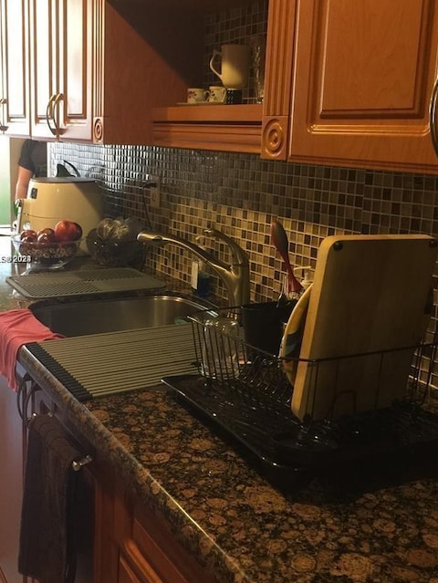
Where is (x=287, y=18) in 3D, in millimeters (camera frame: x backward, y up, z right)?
(-1089, 478, 121)

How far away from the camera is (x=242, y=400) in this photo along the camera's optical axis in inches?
43.1

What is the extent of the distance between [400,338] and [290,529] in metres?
0.37

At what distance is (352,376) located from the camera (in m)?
0.99

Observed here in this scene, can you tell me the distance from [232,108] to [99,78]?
2.02ft

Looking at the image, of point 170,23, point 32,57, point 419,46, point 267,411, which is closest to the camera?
point 419,46

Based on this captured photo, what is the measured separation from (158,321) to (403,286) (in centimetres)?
104

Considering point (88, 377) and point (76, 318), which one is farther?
point (76, 318)

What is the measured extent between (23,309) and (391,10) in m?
1.20

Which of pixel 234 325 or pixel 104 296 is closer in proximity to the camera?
pixel 234 325

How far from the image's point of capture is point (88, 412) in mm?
1125

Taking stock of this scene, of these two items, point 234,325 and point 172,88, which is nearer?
point 234,325

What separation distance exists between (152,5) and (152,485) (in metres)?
1.37

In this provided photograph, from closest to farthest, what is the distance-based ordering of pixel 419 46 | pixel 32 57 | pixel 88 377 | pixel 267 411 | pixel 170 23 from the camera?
pixel 419 46 → pixel 267 411 → pixel 88 377 → pixel 170 23 → pixel 32 57

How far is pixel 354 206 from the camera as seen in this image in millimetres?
1381

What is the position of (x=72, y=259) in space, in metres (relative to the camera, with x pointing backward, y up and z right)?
(-2.31, 0.12, -0.54)

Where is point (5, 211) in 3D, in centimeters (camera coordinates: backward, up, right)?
(-415, 53, -142)

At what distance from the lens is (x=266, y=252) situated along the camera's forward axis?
5.49ft

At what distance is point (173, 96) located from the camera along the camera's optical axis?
6.18 feet

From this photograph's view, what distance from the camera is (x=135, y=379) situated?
128 centimetres

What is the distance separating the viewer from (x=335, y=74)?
1002 millimetres

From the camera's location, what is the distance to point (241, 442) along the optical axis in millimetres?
985

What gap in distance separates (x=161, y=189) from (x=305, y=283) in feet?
2.73
